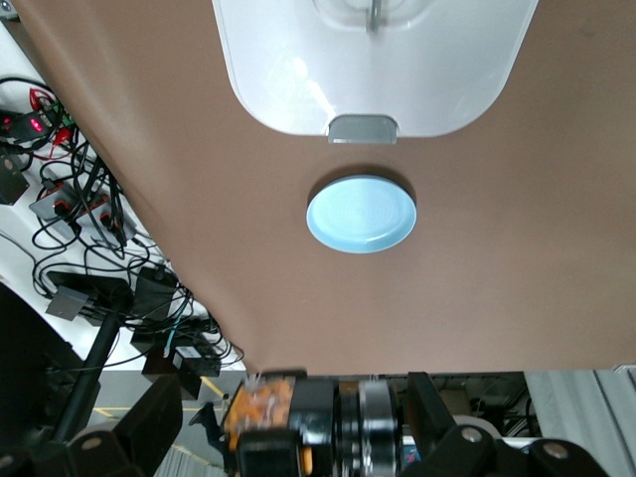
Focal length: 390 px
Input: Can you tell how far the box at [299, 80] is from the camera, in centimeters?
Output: 32.8 cm
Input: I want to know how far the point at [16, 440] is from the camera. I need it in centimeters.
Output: 75.4 cm
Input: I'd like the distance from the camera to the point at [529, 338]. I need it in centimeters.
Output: 104.4 cm
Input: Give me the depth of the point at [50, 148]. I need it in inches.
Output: 24.1 in
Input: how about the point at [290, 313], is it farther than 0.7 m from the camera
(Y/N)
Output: Y
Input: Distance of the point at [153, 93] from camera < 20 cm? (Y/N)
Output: N
